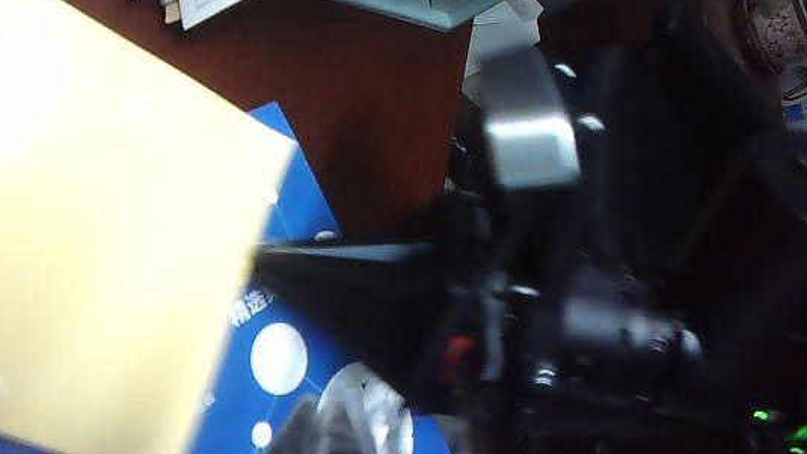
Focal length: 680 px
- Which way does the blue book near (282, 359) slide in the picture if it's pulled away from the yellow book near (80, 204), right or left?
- Right.
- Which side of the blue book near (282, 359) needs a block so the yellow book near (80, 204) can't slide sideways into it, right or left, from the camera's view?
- Left.
